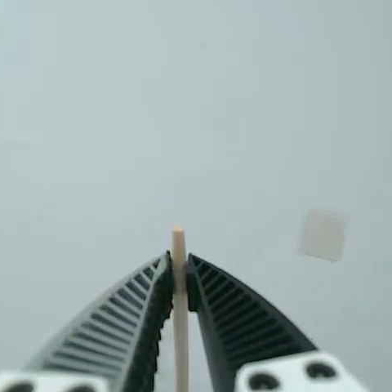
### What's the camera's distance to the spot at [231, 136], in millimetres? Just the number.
425

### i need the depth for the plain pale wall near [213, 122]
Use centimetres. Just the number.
42.5

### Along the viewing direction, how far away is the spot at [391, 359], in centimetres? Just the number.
44.2

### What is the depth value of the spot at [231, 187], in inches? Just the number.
16.8

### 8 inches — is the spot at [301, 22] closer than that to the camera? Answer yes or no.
no

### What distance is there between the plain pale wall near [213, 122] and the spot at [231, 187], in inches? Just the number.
3.0

